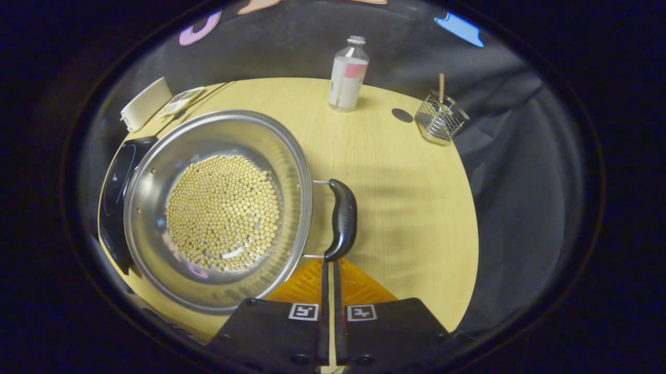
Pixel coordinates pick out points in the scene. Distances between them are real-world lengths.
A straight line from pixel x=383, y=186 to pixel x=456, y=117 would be 23.6 cm long.
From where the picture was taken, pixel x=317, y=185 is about 23.3 cm away.
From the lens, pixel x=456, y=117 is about 23.9 cm away.
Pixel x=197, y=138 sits 18.1 cm from the camera.
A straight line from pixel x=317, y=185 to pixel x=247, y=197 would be 9.9 cm long.
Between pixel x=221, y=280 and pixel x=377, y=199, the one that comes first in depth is pixel x=221, y=280.
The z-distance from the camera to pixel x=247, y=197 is 20.4 cm.
